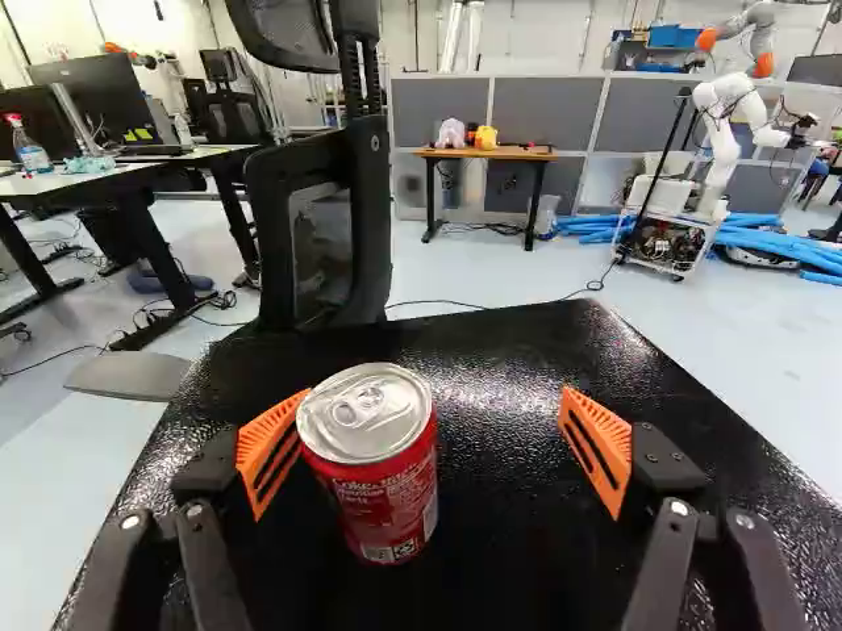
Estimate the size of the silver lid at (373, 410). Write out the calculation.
Actual span ≈ 5.5 cm
Opposite edges: (301, 439), (428, 389)
Span in the image = √((428 − 301)² + (439 − 389)²) = 136 px
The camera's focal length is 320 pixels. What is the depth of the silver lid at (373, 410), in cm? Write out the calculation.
Depth = focal length × actual span ÷ span in the image = 320 × 5.5 ÷ 136 = 12.9 cm
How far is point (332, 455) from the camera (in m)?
0.12
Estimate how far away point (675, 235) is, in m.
2.12
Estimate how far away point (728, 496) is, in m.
0.20
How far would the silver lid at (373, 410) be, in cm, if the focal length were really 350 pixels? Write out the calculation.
Depth = focal length × actual span ÷ span in the image = 350 × 5.5 ÷ 136 = 14.2 cm
